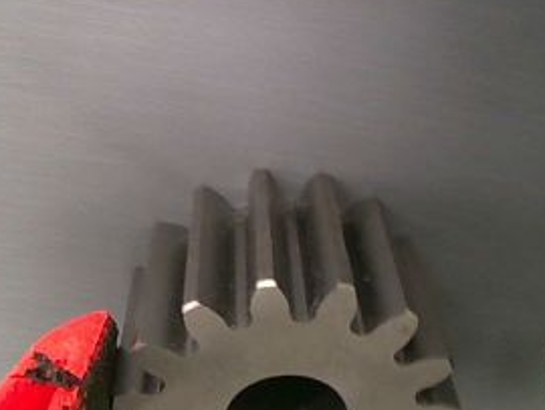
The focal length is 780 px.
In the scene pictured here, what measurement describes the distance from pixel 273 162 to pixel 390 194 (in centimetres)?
1.7

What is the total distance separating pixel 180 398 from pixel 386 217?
3.9 centimetres

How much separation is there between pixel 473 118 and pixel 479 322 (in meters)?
0.035

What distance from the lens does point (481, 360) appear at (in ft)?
0.410

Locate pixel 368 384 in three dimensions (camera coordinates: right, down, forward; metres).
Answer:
(0.011, 0.020, 0.088)

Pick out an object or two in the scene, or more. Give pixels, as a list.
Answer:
- smaller gear [285, 386]

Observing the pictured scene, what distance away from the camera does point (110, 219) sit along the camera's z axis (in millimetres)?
109

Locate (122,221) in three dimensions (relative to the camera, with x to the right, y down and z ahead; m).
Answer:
(-0.021, 0.002, 0.109)

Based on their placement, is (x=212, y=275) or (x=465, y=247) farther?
(x=465, y=247)

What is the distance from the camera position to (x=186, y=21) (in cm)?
9.3

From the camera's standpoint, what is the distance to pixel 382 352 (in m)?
0.086

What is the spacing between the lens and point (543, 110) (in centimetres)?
10.1

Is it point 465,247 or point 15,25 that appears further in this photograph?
point 465,247

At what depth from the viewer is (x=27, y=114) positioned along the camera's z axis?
3.91 inches

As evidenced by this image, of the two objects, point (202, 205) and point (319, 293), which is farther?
point (202, 205)

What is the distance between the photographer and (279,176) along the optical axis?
10.6cm

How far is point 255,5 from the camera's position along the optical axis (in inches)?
3.64

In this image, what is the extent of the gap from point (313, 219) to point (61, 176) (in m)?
0.035
